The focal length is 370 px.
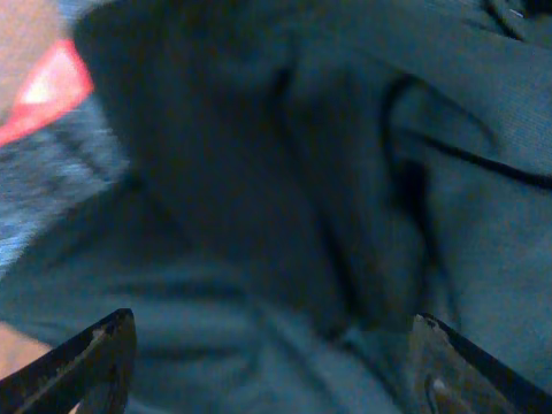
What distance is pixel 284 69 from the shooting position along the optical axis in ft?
0.462

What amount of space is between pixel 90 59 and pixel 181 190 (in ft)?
0.222

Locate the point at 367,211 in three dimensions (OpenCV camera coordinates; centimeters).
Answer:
(3.2, 0.1, 13.1)

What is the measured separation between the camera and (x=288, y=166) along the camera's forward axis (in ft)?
0.452

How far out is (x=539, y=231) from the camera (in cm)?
11.8

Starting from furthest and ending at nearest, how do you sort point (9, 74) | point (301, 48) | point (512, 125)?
point (9, 74), point (301, 48), point (512, 125)

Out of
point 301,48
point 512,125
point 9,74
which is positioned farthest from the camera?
point 9,74

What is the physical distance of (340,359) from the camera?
0.134 meters

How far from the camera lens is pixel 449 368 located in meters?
0.075

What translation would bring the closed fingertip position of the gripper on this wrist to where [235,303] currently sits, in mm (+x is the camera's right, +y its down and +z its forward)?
(-15, 4, 53)

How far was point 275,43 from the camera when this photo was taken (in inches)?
5.62

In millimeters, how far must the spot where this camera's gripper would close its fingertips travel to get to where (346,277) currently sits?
47

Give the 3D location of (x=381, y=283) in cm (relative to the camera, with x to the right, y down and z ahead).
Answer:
(3.6, 2.6, 12.9)

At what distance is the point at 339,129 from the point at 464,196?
0.048m

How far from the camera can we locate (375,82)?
5.33 inches

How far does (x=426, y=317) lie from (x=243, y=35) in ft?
0.393

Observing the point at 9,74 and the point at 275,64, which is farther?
the point at 9,74

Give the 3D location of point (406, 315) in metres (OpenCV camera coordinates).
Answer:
(0.045, 0.037, 0.128)

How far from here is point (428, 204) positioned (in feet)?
0.424

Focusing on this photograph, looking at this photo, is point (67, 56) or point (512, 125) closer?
point (512, 125)

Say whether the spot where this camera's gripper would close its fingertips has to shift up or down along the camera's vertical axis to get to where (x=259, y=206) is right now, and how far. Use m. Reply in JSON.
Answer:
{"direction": "up", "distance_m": 0.035}

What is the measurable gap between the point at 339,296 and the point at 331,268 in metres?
0.010

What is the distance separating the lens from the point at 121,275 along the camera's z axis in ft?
0.504

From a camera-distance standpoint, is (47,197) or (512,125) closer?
(512,125)

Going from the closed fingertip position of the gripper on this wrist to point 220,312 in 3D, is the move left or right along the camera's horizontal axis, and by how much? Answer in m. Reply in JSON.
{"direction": "left", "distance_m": 0.022}

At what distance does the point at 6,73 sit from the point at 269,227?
15.4cm

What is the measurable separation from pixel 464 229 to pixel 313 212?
0.166 ft
